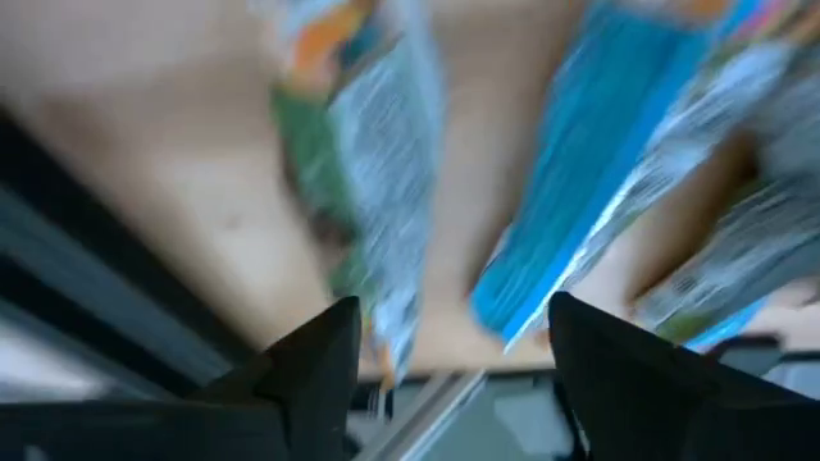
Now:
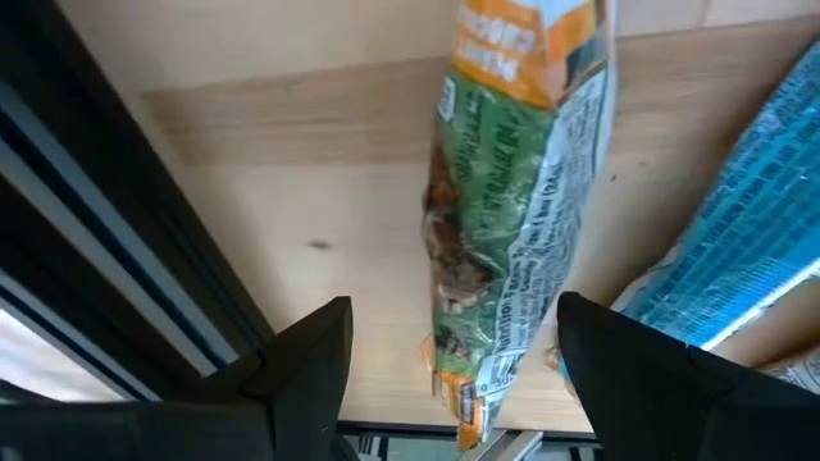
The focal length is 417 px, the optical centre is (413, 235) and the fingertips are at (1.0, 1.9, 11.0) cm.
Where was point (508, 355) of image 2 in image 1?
[400, 298]
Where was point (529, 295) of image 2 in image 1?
[402, 242]
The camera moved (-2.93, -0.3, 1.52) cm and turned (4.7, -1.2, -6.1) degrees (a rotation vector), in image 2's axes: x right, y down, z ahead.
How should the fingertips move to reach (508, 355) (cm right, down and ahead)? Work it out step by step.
Same point in image 1: (400, 298)
Lens distortion: small
Corrected for the turn = (400, 298) rotated by (-4.7, 1.2, 6.1) degrees = (400, 332)
Shift in x = 400 − 508 = -108 px
Pixels from centre = 400 − 413 = -13 px
Depth = (focal length × move right − pixels from centre × move ahead) / shift = (417 × (-2.93) − (-13) × 1.52) / (-108) = (-1221.81 − (-19.76)) / (-108) = -1202.05 / (-108) = 11.1 cm
Right of the camera = (x − centre x) × depth / focal length = (508 − 413) × 11.1 / 417 = 2.5 cm
Down from the camera = (y − centre y) × depth / focal length = (355 − 235) × 11.1 / 417 = 3.2 cm
Offset = (right, down, depth) − fingertips = (2.5, 3.2, 11.1) − (1.0, 1.9, 11.0) = (1.5, 1.3, 0.1) cm
Between the fingers? maybe
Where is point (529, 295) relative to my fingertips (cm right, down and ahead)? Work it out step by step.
Same point in image 1: (402, 242)
Lens distortion: small
Corrected for the turn = (402, 242) rotated by (-4.7, 1.2, 6.1) degrees = (408, 276)
Shift in x = 408 − 529 = -121 px
Pixels from centre = 408 − 413 = -5 px
Depth = (focal length × move right − pixels from centre × move ahead) / shift = (417 × (-2.93) − (-5) × 1.52) / (-121) = (-1221.81 − (-7.6)) / (-121) = -1214.21 / (-121) = 10.0 cm
Right of the camera = (x − centre x) × depth / focal length = (529 − 413) × 10.0 / 417 = 2.8 cm
Down from the camera = (y − centre y) × depth / focal length = (295 − 235) × 10.0 / 417 = 1.4 cm
Offset = (right, down, depth) − fingertips = (2.8, 1.4, 10.0) − (1.0, 1.9, 11.0) = (1.8, -0.5, -1.0) cm
Between the fingers? yes
